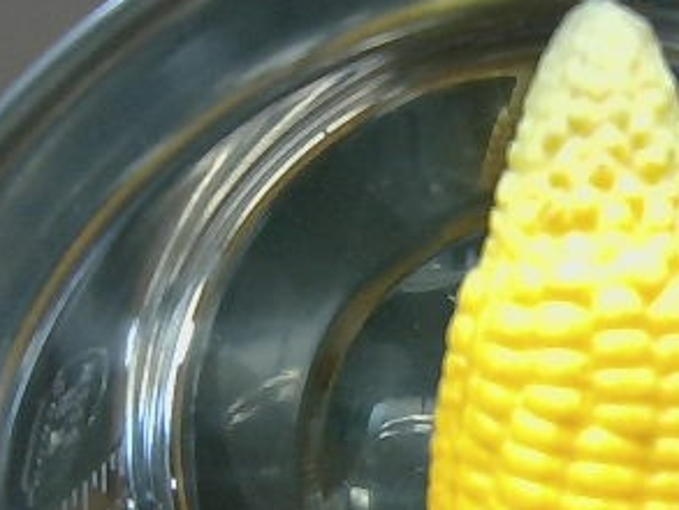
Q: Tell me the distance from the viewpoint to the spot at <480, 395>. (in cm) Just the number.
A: 12.3
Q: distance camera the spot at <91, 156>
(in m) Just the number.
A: 0.156
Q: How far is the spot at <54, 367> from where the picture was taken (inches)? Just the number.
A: 7.3
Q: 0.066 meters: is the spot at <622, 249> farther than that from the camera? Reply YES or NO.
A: YES
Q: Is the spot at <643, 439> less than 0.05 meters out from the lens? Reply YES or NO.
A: NO
